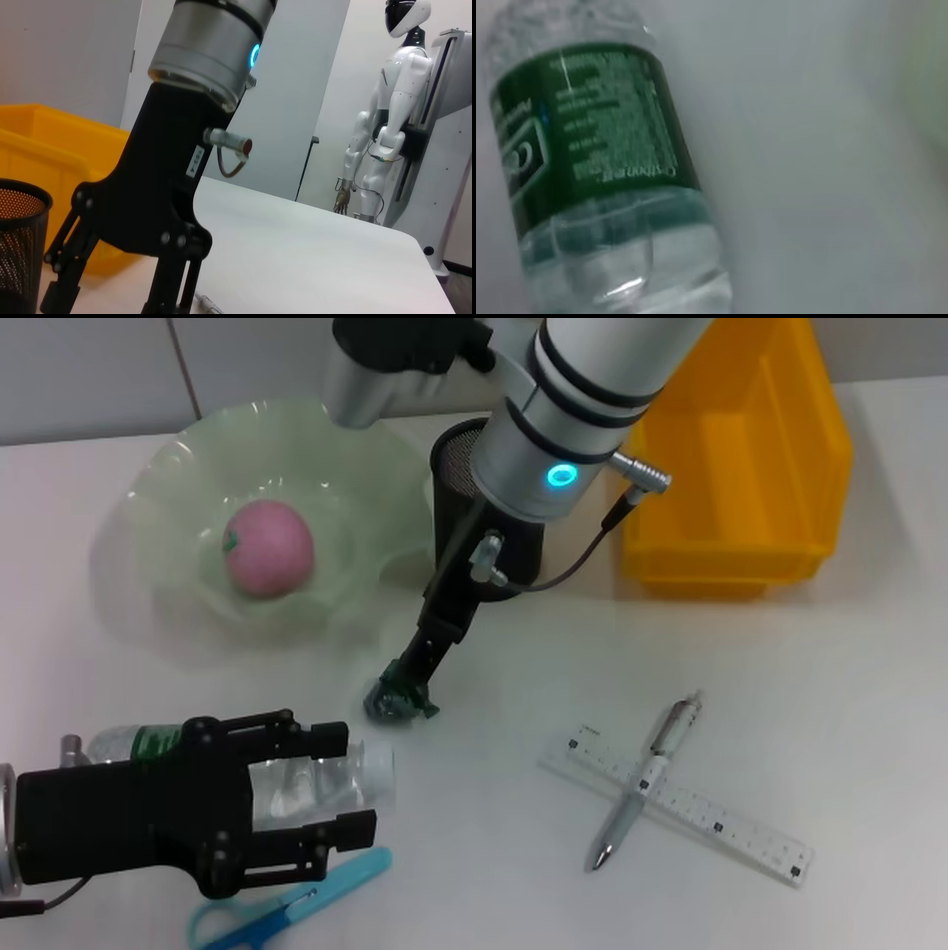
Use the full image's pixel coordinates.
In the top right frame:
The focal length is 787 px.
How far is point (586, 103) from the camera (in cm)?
24.1
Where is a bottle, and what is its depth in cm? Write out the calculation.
Pixel: (609, 239)
Edge pixels: (519, 246), (709, 207)
Span in pixels = √((709 - 519)² + (246 - 207)²) = 194 px
True span ≈ 5.8 cm
Distance = focal length × true span / span in pixels = 787 × 5.8 / 194 = 23.5 cm
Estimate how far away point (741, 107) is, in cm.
30.3
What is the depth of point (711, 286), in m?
0.235
